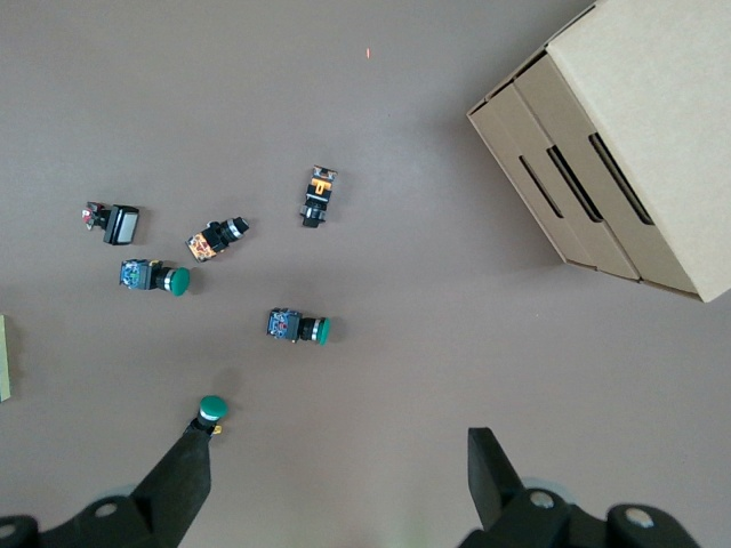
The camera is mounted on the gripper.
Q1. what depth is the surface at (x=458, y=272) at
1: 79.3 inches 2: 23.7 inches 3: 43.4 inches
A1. 2

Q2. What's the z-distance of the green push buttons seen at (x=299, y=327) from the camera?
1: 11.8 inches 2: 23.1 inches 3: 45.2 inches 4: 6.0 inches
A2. 2

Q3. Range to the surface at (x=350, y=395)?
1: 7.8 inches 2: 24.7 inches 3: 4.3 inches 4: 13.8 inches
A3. 2

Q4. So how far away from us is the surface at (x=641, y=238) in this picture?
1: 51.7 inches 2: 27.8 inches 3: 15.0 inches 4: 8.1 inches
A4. 3

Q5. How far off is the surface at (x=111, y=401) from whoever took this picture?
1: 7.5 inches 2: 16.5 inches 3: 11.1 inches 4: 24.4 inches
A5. 4

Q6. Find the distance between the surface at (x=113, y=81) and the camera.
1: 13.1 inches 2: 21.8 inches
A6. 2

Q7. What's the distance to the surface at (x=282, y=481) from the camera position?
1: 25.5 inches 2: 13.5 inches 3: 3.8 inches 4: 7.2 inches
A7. 1

